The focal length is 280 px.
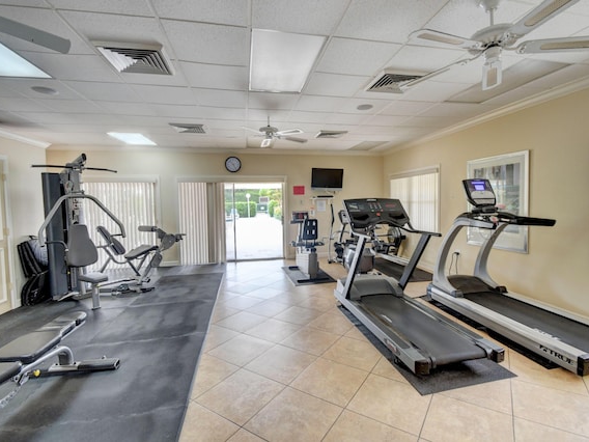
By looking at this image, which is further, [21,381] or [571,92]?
[571,92]

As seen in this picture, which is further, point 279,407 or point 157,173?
point 157,173

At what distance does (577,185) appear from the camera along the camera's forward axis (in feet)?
9.98

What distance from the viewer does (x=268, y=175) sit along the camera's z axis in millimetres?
7040

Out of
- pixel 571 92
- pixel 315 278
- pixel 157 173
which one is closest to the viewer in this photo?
pixel 571 92

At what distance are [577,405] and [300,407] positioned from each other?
1955 millimetres

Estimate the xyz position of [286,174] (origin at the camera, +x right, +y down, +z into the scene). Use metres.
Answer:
(-0.18, -1.16, 7.12)

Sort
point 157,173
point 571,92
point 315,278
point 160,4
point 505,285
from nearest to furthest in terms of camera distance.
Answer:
point 160,4 < point 571,92 < point 505,285 < point 315,278 < point 157,173

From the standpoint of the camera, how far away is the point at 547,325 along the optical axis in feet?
8.95

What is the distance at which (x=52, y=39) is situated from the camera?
5.41ft

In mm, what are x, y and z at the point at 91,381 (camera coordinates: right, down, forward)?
(-1695, 1346, 2470)

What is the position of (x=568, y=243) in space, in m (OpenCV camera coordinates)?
(3.19, 0.26, 3.12)

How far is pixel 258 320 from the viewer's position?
3.55 meters

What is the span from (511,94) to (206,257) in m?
6.49

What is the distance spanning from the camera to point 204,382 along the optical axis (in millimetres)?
2371

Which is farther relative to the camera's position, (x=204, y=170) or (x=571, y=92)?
(x=204, y=170)

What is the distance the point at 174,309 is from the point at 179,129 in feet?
9.74

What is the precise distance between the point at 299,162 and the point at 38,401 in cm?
604

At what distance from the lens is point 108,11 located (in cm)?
195

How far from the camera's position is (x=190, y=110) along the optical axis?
400 cm

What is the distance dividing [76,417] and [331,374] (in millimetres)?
1864

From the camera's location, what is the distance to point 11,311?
13.9 ft

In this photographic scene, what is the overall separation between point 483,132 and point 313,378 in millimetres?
4348
